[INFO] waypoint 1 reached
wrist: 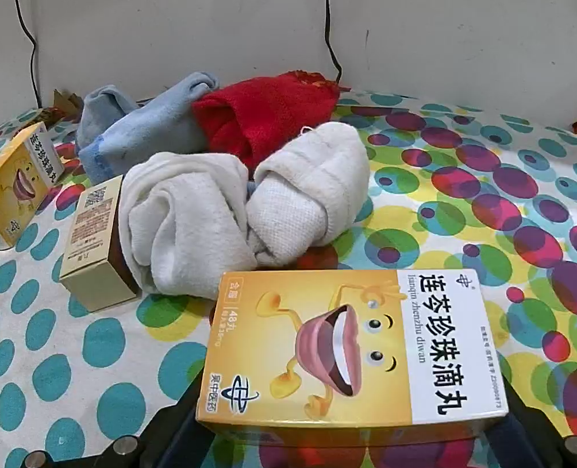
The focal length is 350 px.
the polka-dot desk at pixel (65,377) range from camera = 0.142m
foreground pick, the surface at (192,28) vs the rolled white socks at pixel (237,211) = the rolled white socks at pixel (237,211)
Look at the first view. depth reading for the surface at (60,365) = 0.146m
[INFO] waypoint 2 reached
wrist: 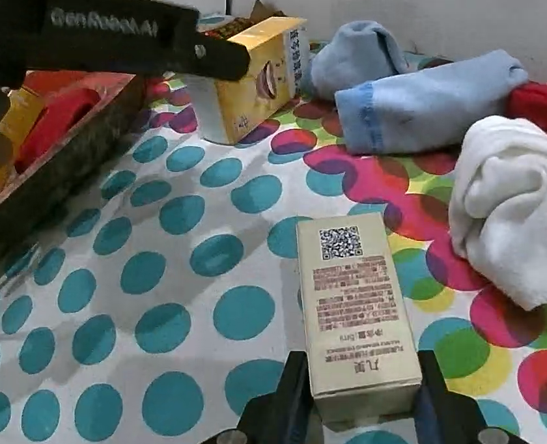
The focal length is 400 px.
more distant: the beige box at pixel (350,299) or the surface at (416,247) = the surface at (416,247)
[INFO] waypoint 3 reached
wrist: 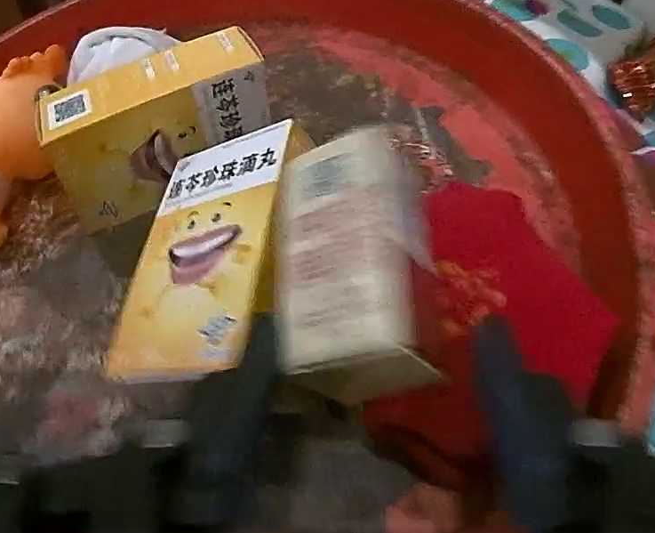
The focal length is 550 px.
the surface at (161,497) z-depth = 0.077m
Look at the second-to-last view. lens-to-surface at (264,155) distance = 0.245m
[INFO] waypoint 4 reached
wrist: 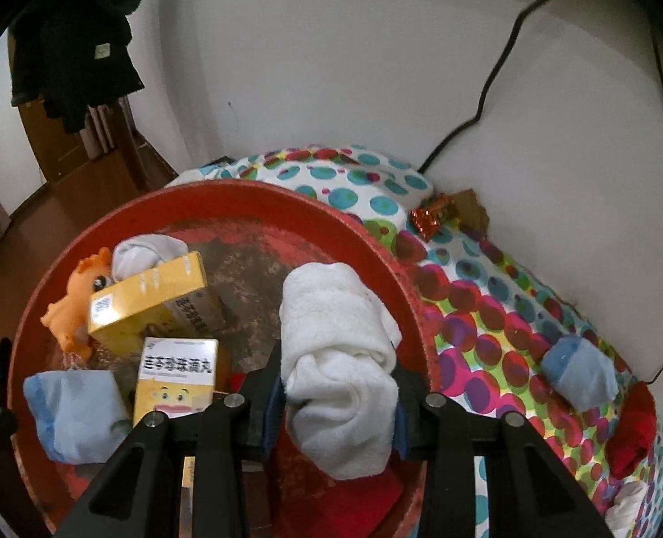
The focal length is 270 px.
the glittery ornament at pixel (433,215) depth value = 0.254m
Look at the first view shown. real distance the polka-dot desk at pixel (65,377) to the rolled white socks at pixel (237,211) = 0.123m
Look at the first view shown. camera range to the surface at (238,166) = 0.155m
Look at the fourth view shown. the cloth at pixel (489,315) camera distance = 0.204m
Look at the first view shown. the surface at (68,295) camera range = 0.177m
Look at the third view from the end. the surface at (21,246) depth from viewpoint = 0.249m
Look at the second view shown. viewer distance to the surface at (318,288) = 0.125m
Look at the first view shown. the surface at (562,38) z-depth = 0.177m
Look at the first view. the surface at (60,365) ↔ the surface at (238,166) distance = 0.136m
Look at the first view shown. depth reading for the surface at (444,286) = 0.108m
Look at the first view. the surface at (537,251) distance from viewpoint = 0.149m
